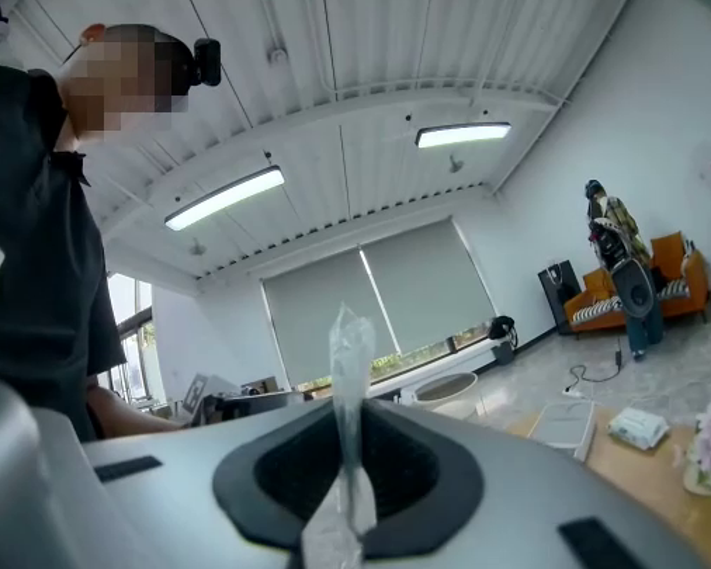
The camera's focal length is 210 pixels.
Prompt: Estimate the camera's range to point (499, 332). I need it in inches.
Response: around 112.8 in

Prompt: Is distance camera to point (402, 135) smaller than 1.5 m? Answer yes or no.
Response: no

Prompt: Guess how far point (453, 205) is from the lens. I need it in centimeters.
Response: around 355.2 cm

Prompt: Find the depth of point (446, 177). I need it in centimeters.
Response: around 301.2 cm

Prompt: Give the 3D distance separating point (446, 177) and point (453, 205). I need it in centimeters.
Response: around 69.0 cm

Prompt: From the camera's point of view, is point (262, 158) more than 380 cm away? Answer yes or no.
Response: no

